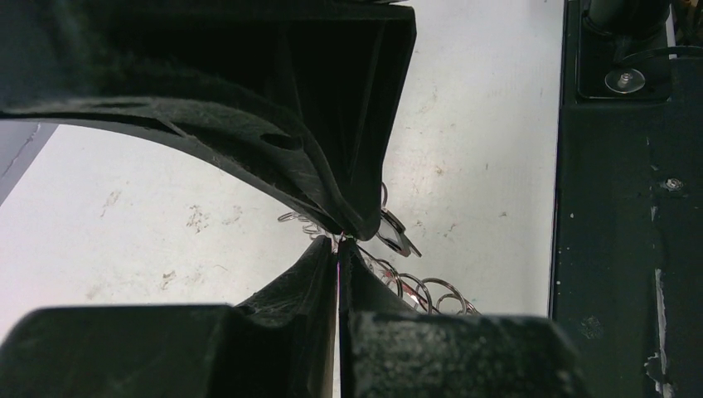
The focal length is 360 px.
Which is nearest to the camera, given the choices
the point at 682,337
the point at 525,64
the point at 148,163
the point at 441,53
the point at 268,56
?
the point at 268,56

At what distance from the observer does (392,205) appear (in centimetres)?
33.9

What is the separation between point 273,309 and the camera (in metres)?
0.075

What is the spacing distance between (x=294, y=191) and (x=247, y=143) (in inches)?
1.18

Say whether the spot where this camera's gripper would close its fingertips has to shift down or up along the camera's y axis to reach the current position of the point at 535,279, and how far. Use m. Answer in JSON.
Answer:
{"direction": "down", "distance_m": 0.041}

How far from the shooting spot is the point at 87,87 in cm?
3.6

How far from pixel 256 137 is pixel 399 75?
0.059 metres

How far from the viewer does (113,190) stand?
1.508 feet

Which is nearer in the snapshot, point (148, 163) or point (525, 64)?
point (525, 64)

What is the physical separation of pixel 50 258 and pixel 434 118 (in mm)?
484

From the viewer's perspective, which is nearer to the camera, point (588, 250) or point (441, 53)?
point (588, 250)

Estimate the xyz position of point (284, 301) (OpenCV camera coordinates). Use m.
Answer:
(-0.015, 0.022, 0.081)

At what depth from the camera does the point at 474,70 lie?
1.263 feet

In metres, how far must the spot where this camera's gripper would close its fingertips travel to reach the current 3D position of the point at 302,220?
0.204

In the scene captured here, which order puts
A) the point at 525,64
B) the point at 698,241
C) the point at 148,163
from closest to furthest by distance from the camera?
the point at 698,241 → the point at 525,64 → the point at 148,163

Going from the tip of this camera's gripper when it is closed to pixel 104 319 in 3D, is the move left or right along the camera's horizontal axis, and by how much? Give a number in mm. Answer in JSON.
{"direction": "left", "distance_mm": 18}

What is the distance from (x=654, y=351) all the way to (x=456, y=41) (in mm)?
344

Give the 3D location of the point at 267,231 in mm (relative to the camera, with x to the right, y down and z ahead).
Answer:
(-83, 29, 363)

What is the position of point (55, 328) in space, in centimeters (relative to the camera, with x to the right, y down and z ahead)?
(-2.7, 1.1, 3.2)

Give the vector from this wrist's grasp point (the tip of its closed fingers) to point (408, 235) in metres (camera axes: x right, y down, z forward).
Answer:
(0.057, 0.011, 0.171)

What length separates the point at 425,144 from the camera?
359 millimetres

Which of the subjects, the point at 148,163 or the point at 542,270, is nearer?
the point at 542,270

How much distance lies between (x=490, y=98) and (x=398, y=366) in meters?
0.380

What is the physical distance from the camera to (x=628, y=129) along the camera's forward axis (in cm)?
30.5

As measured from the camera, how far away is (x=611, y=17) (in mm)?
332

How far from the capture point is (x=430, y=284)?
0.296 metres
